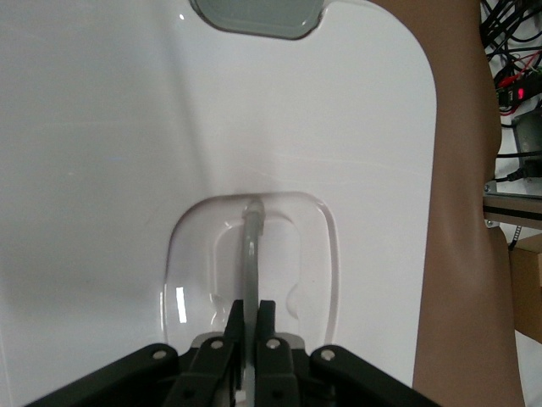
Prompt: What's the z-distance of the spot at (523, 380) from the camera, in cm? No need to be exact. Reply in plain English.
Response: In this image, the depth of the spot at (523, 380) is roughly 63 centimeters.

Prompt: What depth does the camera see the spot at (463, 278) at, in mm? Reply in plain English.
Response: The camera sees the spot at (463, 278) at a depth of 563 millimeters.

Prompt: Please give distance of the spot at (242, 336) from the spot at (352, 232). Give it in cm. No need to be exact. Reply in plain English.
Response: The distance of the spot at (242, 336) from the spot at (352, 232) is about 9 centimeters.

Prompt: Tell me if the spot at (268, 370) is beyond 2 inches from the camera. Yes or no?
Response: yes

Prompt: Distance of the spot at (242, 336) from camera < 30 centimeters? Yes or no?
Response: yes

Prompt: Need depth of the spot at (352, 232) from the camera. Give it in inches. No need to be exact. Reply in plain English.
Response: The camera is separated from the spot at (352, 232) by 7 inches.

